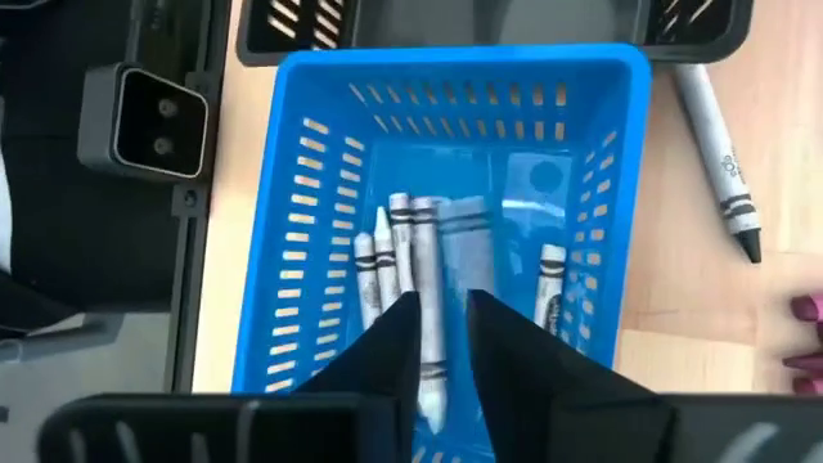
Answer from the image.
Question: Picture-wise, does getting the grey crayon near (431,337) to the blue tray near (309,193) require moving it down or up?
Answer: up

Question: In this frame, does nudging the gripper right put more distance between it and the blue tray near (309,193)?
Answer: yes

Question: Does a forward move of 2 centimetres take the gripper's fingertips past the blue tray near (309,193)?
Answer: no

